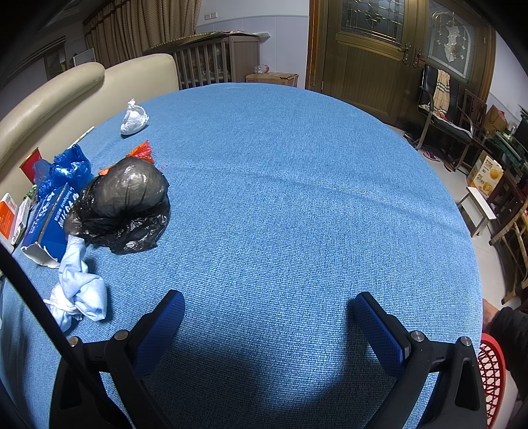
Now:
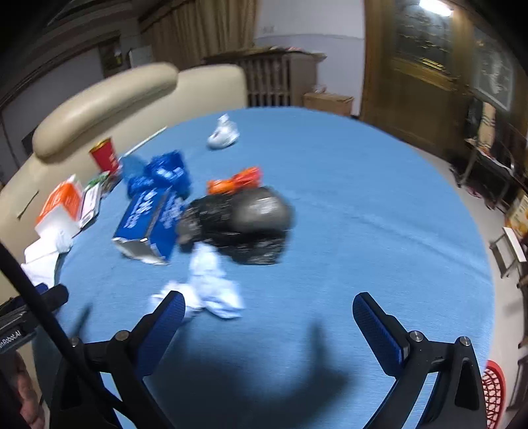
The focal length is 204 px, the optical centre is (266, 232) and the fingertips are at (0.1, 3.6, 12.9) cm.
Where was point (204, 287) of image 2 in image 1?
[65, 286]
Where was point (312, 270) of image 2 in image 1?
[196, 250]
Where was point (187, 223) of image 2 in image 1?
[72, 217]
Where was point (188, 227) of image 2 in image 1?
[72, 221]
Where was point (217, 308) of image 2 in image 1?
[85, 309]
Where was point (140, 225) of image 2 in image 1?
[37, 228]
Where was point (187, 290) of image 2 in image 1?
[60, 290]
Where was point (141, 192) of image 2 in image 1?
[46, 194]
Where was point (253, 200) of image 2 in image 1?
[114, 174]
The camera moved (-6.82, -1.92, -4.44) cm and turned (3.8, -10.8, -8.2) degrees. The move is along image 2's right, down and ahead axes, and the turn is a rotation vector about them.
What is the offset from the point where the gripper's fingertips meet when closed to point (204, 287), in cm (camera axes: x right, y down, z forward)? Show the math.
Match in image 1: (65, 286)
Lens distortion: too large to triangulate
Depth by eye ~ 14.2 cm
Right of the camera ~ -4.6 cm
Down from the camera ~ 4.1 cm
Offset = (right, down, depth) - fingertips = (-4.6, 4.1, 14.2) - (0.1, 3.6, 12.9) = (-4.7, 0.5, 1.3) cm
Between the fingers? maybe
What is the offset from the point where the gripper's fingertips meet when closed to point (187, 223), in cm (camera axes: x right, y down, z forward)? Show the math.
Match in image 1: (72, 217)
Lens distortion: too large to triangulate
Depth by eye ~ 19.5 cm
Right of the camera ~ -8.0 cm
Down from the camera ~ -0.9 cm
Offset = (right, down, depth) - fingertips = (-8.0, -0.9, 19.5) - (0.1, 3.6, 12.9) = (-8.1, -4.5, 6.6) cm
Between the fingers? no
